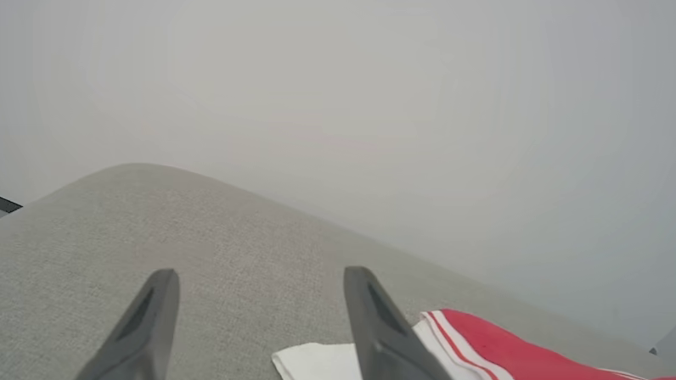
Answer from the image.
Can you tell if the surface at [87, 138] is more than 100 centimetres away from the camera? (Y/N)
N
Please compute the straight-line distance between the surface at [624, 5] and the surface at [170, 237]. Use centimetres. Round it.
59
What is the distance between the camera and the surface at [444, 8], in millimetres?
571
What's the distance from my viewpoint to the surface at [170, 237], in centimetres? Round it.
35
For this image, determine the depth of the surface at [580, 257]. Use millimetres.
711
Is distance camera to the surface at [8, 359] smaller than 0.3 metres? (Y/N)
Y
